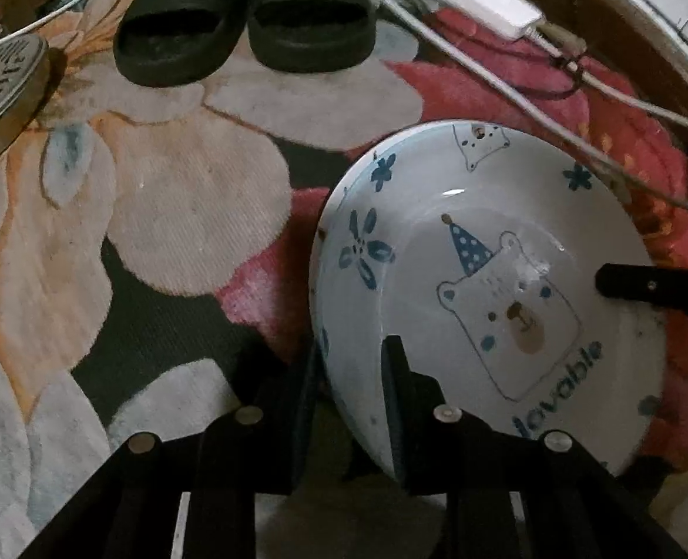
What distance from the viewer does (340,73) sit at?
0.748 ft

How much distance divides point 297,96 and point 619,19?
1.473 ft

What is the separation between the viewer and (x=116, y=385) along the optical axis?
148 millimetres

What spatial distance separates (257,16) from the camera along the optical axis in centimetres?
20.3

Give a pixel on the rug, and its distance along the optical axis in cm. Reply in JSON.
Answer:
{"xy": [167, 193], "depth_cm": 18.3}

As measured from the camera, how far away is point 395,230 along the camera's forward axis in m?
0.152

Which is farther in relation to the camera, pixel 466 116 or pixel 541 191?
pixel 466 116

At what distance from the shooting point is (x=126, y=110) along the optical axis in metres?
0.197

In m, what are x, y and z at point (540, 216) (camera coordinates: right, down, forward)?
(0.103, -0.032, 0.168)

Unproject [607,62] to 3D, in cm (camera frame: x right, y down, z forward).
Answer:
(35.1, -28.3, 32.1)

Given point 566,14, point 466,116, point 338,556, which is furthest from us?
point 566,14

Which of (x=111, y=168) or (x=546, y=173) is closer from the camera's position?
(x=546, y=173)

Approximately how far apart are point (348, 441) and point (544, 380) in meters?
0.097

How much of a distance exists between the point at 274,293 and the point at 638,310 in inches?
7.72

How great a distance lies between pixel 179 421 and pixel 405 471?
0.122m

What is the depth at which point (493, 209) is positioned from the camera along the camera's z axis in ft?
0.548

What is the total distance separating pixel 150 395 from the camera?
0.492 ft

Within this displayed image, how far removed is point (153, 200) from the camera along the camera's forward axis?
0.591 ft
